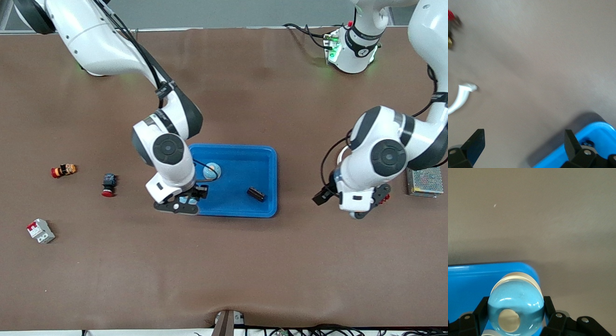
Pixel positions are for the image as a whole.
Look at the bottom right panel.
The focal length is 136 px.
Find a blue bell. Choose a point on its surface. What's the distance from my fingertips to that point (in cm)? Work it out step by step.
Where the fingertips would meet: at (516, 301), depth ≈ 16.4 cm
Blue bell: at (514, 309), depth ≈ 11.7 cm
Ahead = object depth - fingertip depth = 11.7 - 16.4 = -4.7 cm
Right of the fingertips ≈ 0.2 cm
Down from the fingertips ≈ -1.0 cm
Straight-line distance = √(ahead² + right² + down²) = √((-4.7)² + 0.2² + (-1.0)²) = 4.8 cm
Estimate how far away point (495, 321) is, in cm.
12.3
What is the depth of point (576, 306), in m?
0.260
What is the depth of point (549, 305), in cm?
13.2
